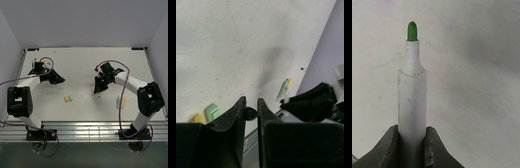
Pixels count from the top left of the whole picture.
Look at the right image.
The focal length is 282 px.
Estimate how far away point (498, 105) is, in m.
0.196
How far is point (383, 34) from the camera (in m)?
0.216
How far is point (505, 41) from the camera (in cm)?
17.2
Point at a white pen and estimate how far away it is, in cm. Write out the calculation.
Location: (412, 95)
Endpoints: (398, 128), (425, 128)
Apparent span = 425 - 398 = 27 px
Actual span ~ 1.3 cm
Distance = focal length * actual span / apparent span = 282 * 1.3 / 27 = 13.6 cm
